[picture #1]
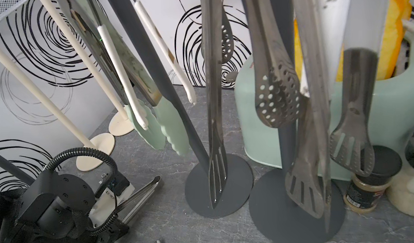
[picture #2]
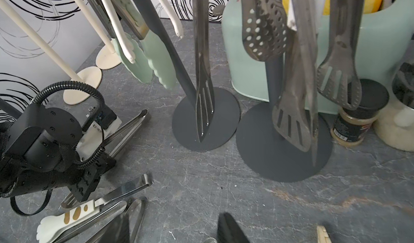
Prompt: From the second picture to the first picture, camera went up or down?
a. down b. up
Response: b

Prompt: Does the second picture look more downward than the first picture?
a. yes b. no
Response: a

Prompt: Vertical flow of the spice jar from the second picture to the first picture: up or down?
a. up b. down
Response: b

